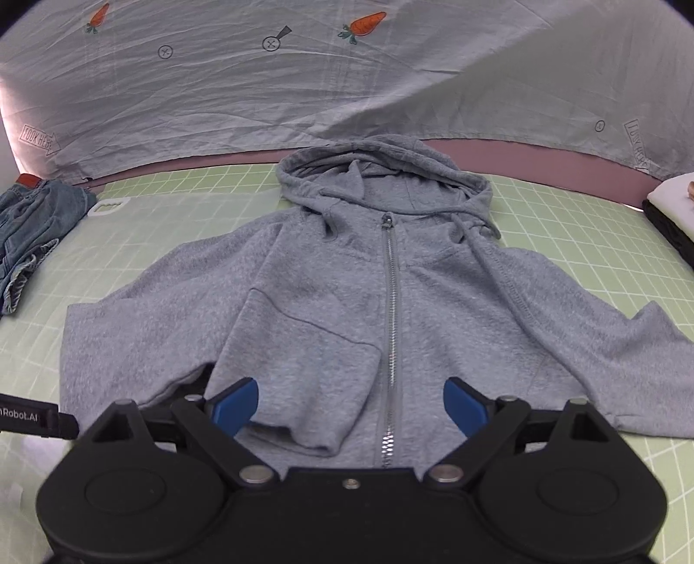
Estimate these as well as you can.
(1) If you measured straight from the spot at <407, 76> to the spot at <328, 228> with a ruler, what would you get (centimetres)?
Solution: roughly 28.1 centimetres
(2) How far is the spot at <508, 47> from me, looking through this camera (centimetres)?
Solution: roughly 31.8 centimetres
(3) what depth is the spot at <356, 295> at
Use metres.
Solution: roughly 0.248 metres
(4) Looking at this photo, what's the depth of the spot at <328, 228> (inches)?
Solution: roughly 12.6 inches
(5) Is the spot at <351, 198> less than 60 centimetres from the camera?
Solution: yes
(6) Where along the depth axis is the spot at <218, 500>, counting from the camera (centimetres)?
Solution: roughly 4.5 centimetres
